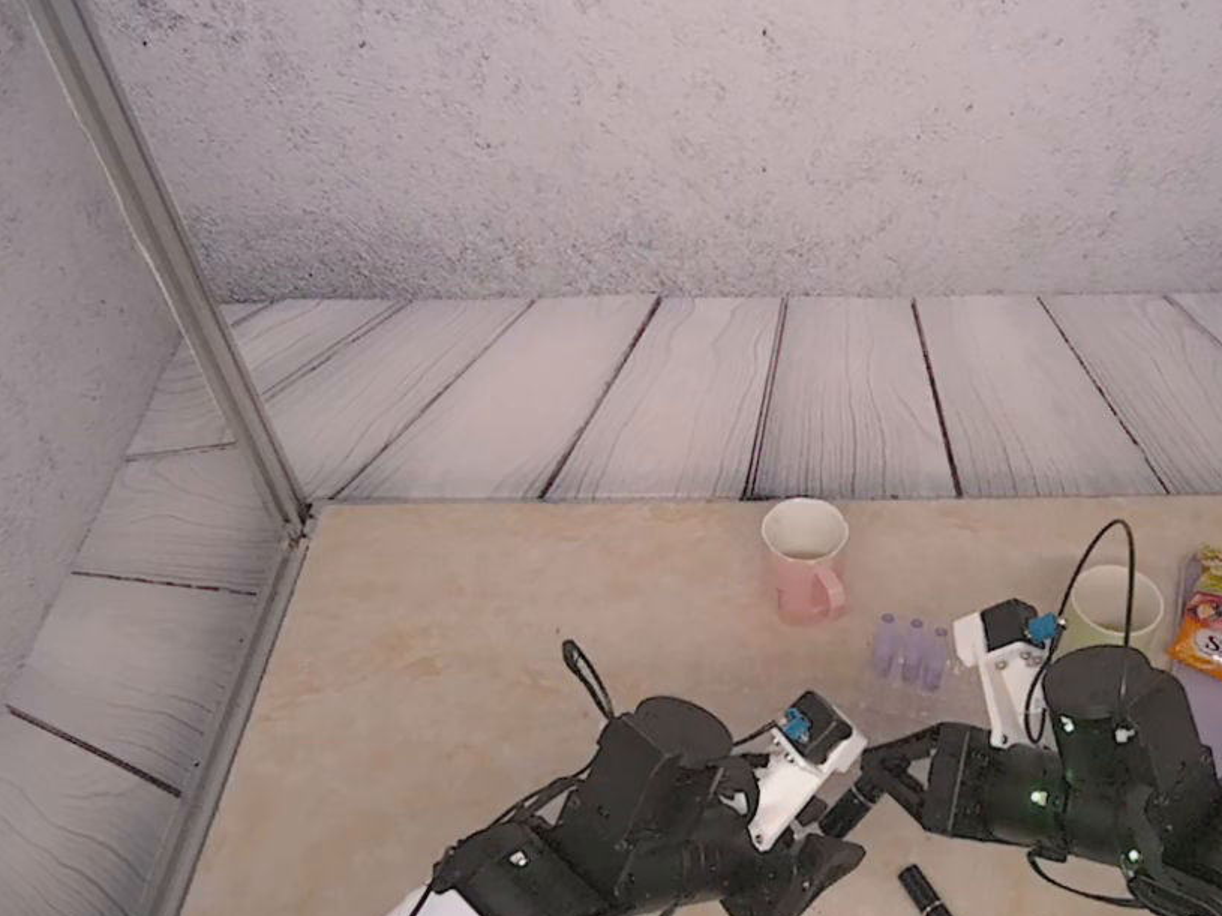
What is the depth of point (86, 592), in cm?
89.5
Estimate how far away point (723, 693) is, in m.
1.08
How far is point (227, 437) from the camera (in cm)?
114.9
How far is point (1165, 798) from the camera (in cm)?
56.6
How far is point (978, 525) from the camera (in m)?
1.23
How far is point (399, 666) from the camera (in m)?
1.10
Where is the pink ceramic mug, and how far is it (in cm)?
(807, 537), 108.6 cm
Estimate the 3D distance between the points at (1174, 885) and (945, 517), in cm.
71.1
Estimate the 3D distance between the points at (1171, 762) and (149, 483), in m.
0.89
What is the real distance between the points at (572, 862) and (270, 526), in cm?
81.9
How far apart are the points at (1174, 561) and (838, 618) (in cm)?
38.2
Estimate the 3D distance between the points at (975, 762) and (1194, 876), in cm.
14.3
